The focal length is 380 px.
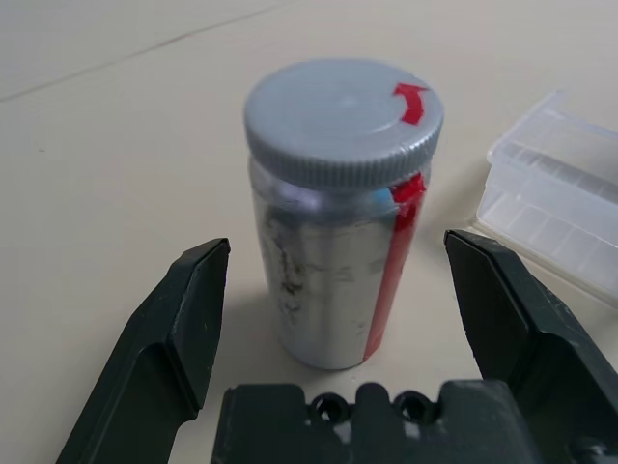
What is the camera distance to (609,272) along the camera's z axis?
0.634ft

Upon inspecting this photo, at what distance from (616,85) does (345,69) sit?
13.63 inches

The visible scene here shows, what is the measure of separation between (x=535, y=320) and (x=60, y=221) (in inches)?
8.62

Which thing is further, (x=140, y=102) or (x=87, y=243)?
(x=140, y=102)

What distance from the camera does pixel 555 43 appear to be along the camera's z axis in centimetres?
38.0

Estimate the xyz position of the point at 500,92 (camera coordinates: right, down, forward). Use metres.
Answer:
(0.160, -0.118, 0.315)

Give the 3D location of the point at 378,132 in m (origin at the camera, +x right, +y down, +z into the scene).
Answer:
(0.015, -0.022, 0.083)

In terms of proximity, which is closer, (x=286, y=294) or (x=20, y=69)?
(x=286, y=294)

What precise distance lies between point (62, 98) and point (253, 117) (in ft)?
0.87

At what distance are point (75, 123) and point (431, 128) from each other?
260 mm

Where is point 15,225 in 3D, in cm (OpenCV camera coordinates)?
(-15.4, -0.4, 19.8)

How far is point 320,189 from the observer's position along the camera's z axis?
0.274 ft

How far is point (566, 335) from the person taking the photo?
0.07 meters

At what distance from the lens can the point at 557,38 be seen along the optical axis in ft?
1.27

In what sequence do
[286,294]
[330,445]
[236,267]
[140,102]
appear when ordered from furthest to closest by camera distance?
1. [140,102]
2. [236,267]
3. [286,294]
4. [330,445]

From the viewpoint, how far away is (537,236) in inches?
8.24

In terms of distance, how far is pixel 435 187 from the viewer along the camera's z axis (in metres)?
0.24

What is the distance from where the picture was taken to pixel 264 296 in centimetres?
18.1

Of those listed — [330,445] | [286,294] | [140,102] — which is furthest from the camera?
[140,102]

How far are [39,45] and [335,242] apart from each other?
37.7 cm

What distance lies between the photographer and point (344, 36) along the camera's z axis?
0.37 meters

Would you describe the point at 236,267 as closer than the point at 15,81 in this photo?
Yes

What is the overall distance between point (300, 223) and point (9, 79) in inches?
12.86
